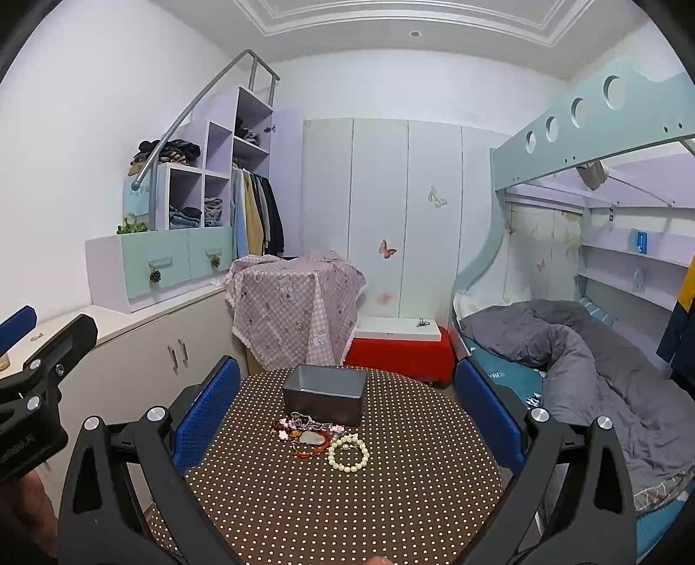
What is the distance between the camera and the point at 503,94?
1.449 meters

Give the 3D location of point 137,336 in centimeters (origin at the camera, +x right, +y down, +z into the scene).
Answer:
(-69.8, 17.8, 69.0)

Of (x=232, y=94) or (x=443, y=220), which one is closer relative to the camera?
(x=232, y=94)

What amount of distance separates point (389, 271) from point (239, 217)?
1068mm

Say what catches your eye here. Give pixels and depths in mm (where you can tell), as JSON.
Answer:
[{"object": "pale stone pendant", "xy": [311, 441], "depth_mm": 383}, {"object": "grey rumpled quilt", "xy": [587, 348]}, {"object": "cream beaded bracelet", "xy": [349, 454]}, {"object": "pink checked bear-print cloth", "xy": [291, 304], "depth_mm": 1245}, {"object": "open grey rectangular metal box", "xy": [325, 393], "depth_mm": 426}]

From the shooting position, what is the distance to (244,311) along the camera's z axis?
1293mm

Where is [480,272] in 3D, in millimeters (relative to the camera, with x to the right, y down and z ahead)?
(955, -77, 1743)

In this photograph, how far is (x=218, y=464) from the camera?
0.307 m

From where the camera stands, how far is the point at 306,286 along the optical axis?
1.220m

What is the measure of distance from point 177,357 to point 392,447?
89.6 centimetres

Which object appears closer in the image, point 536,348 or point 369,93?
point 536,348

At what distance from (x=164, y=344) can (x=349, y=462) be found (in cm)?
83.0

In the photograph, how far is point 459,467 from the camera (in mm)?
311

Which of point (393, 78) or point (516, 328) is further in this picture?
point (393, 78)

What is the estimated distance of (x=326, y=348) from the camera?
3.902 ft

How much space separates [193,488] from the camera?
0.814ft

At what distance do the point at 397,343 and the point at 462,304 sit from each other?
532mm

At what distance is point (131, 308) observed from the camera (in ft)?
2.490
